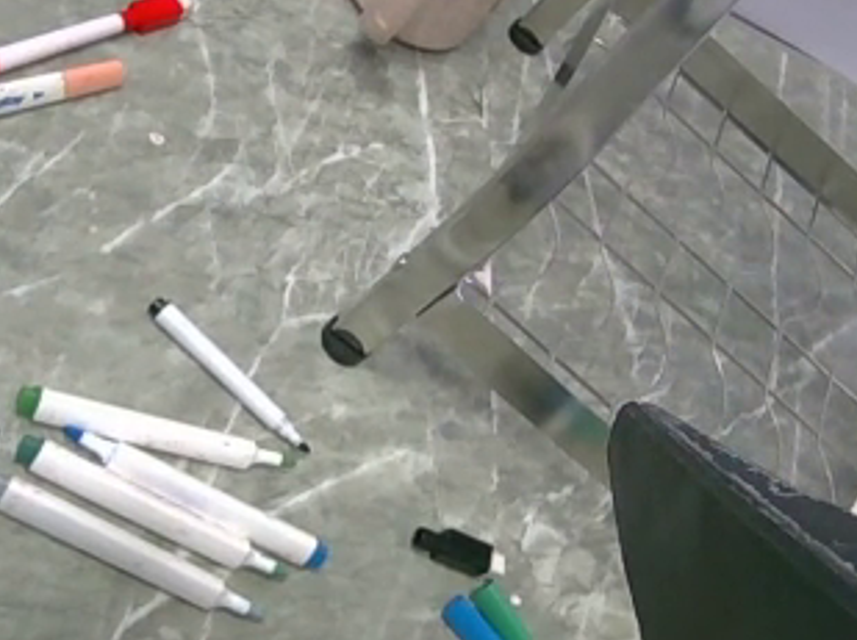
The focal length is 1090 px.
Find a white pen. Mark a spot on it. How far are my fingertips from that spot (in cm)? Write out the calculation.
Where the fingertips would meet: at (296, 421), depth ≈ 14.9 cm
White pen: at (162, 311), depth ≈ 44.0 cm
Ahead = object depth - fingertip depth = 44.0 - 14.9 = 29.1 cm
Right of the fingertips ≈ -6.6 cm
Down from the fingertips ≈ -1.0 cm
Total distance = √(ahead² + right² + down²) = √(29.1² + (-6.6)² + (-1.0)²) = 29.9 cm
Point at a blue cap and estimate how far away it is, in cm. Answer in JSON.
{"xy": [464, 619], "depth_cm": 44.3}
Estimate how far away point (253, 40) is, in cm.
54.3
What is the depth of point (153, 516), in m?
0.398
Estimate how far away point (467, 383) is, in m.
0.510
